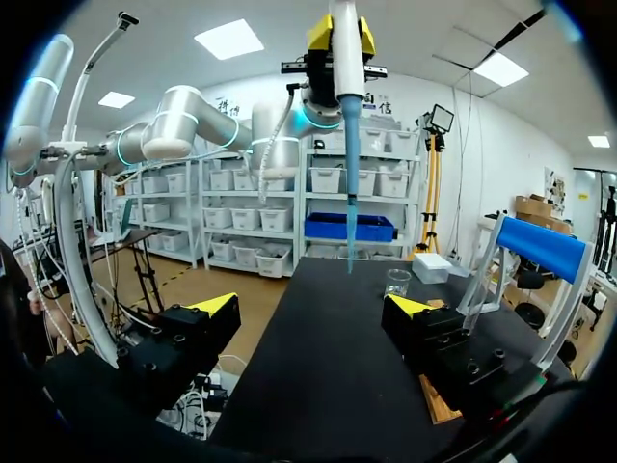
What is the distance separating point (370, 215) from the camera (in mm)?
2397

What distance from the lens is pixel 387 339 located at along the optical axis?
1.175 ft

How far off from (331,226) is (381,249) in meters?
0.85

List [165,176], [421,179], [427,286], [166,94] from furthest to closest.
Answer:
[165,176] → [421,179] → [427,286] → [166,94]

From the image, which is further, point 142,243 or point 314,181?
point 142,243

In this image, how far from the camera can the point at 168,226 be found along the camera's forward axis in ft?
7.36

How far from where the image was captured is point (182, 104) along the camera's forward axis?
345 millimetres

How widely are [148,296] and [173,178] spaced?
1451 millimetres

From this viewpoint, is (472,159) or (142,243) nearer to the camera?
(472,159)

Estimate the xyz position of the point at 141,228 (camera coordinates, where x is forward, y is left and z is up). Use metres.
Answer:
(2.362, 2.703, -0.037)

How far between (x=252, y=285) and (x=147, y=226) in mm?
2121

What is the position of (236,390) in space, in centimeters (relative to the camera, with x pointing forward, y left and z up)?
(22.5, 12.0, -25.9)

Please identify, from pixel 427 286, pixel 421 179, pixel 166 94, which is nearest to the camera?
pixel 166 94

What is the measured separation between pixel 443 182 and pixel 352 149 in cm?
264.9

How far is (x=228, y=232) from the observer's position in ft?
6.94

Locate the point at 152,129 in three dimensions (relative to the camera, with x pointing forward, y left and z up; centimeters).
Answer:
(32.9, 37.8, 22.7)

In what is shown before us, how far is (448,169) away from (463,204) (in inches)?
20.52

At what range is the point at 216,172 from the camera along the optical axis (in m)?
2.05

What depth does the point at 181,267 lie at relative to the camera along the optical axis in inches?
88.37

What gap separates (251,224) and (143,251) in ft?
7.42

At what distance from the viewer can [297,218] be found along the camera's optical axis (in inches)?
77.99

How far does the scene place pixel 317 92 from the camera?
0.24 meters
